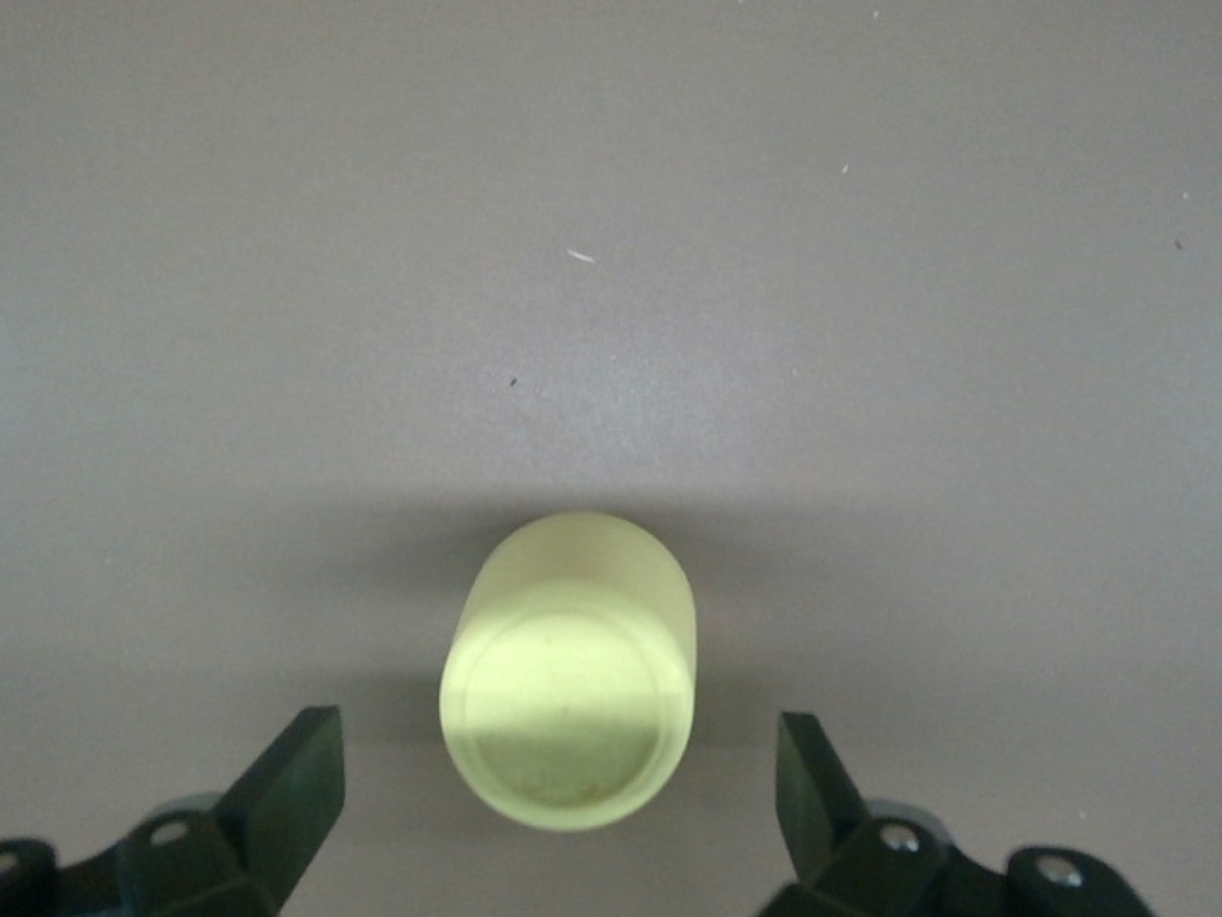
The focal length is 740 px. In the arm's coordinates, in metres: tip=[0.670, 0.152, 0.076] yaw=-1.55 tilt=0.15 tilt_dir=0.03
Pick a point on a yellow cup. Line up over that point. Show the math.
Yellow cup: pixel (569, 667)
Where the gripper would land: (567, 730)
Gap right in the picture ≈ 0.001 m
Gap up in the picture ≈ 0.015 m
Picture right, in the arm's axes = (cos(yaw), sin(yaw)) = (cos(-1.55), sin(-1.55)) = (0.021, -1.000)
Picture up, in the arm's axes = (-sin(yaw), cos(yaw)) = (1.000, 0.021)
Move = gap right × picture right + gap up × picture up = 0.001 × (0.021, -1.000) + 0.015 × (1.000, 0.021) = (0.015, -0.001) m
Goal = tip + move = (0.670, 0.152) + (0.015, -0.001) = (0.685, 0.151) m
Distance to move = √(0.015² + (-0.001)²) = 0.015 m
Lined up to begin with (within 0.02 m)? 0.015 < 0.02, so yes
